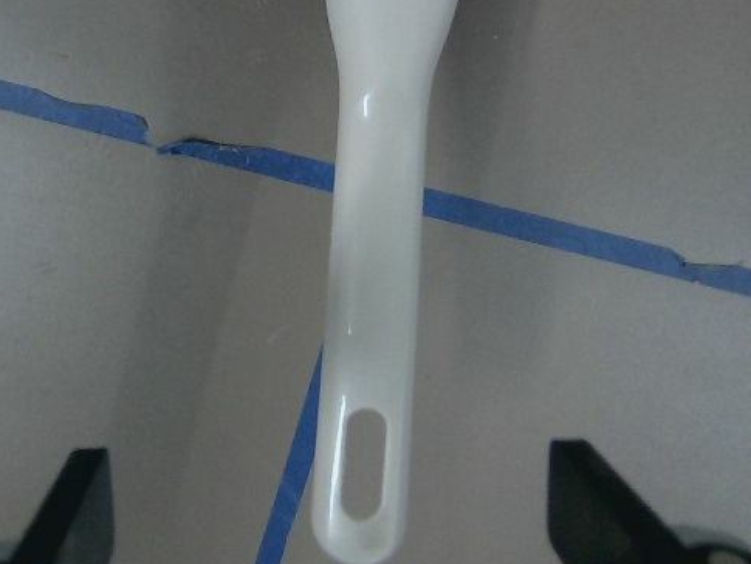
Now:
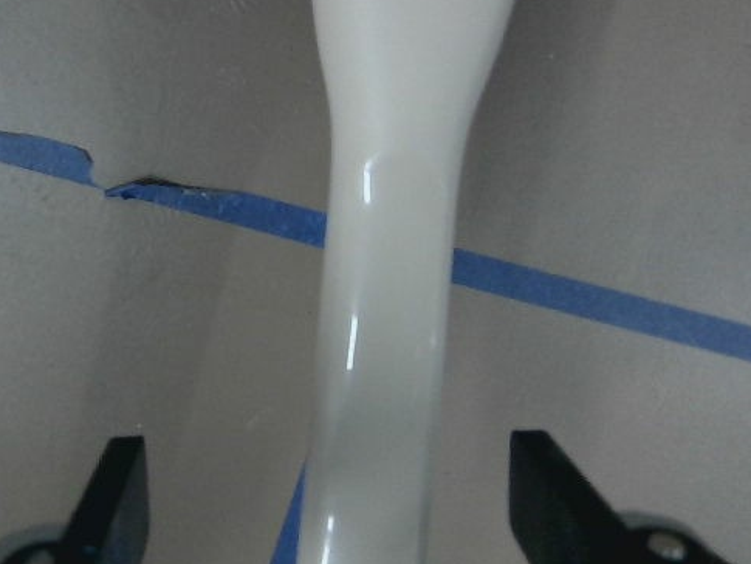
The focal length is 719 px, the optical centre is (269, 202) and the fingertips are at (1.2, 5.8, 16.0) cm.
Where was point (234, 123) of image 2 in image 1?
[258, 93]
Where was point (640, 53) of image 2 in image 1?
[561, 34]
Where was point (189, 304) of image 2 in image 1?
[222, 240]
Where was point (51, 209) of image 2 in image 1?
[114, 165]
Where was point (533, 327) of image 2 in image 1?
[491, 250]
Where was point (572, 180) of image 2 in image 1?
[515, 132]
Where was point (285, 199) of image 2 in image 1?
[297, 152]
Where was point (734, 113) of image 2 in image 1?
[632, 77]
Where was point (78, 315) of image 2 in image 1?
[132, 251]
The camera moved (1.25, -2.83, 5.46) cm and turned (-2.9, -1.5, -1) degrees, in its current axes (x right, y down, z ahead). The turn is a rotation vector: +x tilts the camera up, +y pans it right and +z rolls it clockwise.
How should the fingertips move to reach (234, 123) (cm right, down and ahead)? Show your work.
Match in image 1: (258, 93)
Lens distortion: small
With the camera's turn undone = (258, 93) rotated by (2.9, 1.5, 1) degrees = (279, 55)
Shift in y = 55 - 123 = -68 px
Pixels from centre = 55 - 202 = -147 px
Depth = (focal length × move down - pixels from centre × move ahead) / shift = (719 × (-2.83) - (-147) × 5.46) / (-68) = (-2034.77 - (-802.62)) / (-68) = -1232.15 / (-68) = 18.1 cm
Right of the camera = (x - centre x) × depth / focal length = (234 - 269) × 18.1 / 719 = -0.9 cm
Down from the camera = (y - centre y) × depth / focal length = (123 - 202) × 18.1 / 719 = -2.0 cm
From the fingertips = (right, down, depth) - fingertips = (-0.9, -2.0, 18.1) - (1.2, 5.8, 16.0) = (-2.1, -7.8, 2.1) cm
Is that point where the fingertips would close? no
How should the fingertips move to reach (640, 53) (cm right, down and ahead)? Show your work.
Match in image 1: (561, 34)
Lens distortion: small
With the camera's turn undone = (561, 34) rotated by (2.9, 1.5, 1) degrees = (591, -2)
Shift in y = -2 - 53 = -55 px
Pixels from centre = -2 - 202 = -204 px
Depth = (focal length × move down - pixels from centre × move ahead) / shift = (719 × (-2.83) - (-204) × 5.46) / (-55) = (-2034.77 - (-1113.84)) / (-55) = -920.93 / (-55) = 16.7 cm
Right of the camera = (x - centre x) × depth / focal length = (640 - 269) × 16.7 / 719 = 8.6 cm
Down from the camera = (y - centre y) × depth / focal length = (53 - 202) × 16.7 / 719 = -3.5 cm
From the fingertips = (right, down, depth) - fingertips = (8.6, -3.5, 16.7) - (1.2, 5.8, 16.0) = (7.4, -9.3, 0.7) cm
Is that point where the fingertips would close? no
